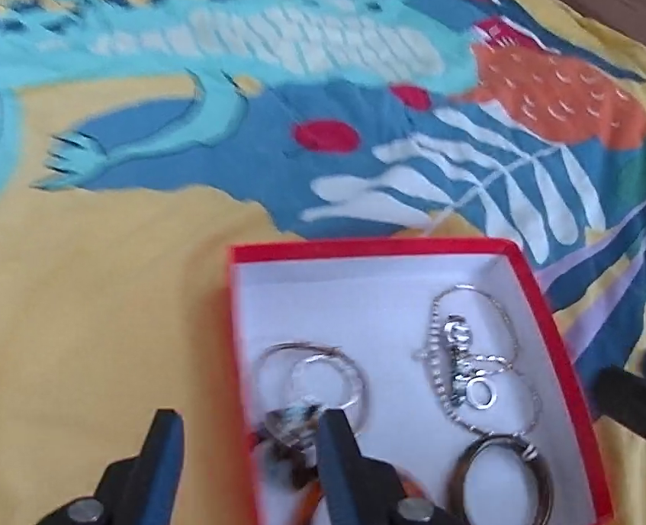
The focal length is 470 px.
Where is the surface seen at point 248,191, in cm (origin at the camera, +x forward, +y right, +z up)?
(34.2, -5.4, 5.3)

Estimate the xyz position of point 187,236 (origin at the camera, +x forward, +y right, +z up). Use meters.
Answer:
(0.302, -0.090, 0.018)

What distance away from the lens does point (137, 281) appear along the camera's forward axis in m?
0.27

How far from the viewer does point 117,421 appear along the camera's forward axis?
0.718ft

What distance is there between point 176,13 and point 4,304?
18.83 inches

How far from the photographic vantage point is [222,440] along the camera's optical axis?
22.6cm

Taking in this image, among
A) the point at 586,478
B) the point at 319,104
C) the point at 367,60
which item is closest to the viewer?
the point at 586,478

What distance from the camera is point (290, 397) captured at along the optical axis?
9.70 inches

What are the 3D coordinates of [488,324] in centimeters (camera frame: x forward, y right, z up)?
(31.5, 11.8, -4.2)

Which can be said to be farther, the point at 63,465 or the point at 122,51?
the point at 122,51

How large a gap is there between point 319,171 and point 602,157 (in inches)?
13.10

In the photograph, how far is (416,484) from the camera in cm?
23.2

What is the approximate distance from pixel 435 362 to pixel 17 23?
2.103 feet

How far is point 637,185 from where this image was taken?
42.6cm

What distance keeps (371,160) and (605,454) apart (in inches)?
11.74

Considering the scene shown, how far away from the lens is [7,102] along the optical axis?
0.37 meters

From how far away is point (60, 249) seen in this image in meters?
0.28

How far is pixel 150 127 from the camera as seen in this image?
0.37 metres

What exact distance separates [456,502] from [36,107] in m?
0.47

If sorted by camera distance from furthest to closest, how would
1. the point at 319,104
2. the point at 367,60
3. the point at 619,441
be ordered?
1. the point at 367,60
2. the point at 319,104
3. the point at 619,441

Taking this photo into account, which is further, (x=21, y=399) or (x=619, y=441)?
(x=619, y=441)

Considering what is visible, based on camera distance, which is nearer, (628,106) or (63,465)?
(63,465)

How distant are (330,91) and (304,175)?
0.14 m
